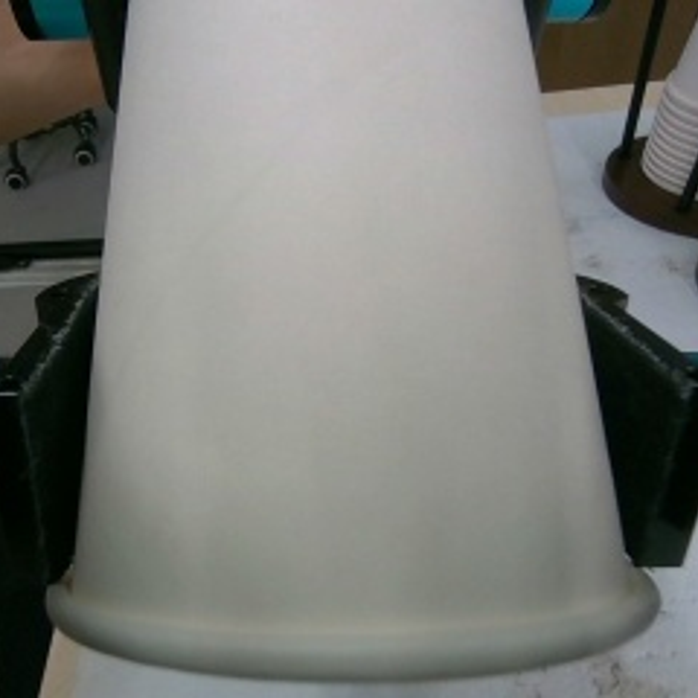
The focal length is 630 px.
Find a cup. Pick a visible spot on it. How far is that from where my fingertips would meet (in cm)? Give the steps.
Where the fingertips would meet: at (322, 385), depth ~ 11.2 cm
Cup: at (333, 335), depth ~ 7.1 cm
Ahead = object depth - fingertip depth = 7.1 - 11.2 = -4.1 cm
Right of the fingertips ~ -0.2 cm
Down from the fingertips ~ -0.8 cm
Straight-line distance = sqrt(ahead**2 + right**2 + down**2) = sqrt((-4.1)**2 + (-0.2)**2 + (-0.8)**2) = 4.2 cm
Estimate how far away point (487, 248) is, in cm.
7.6
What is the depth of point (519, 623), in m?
0.064
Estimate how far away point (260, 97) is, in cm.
7.8
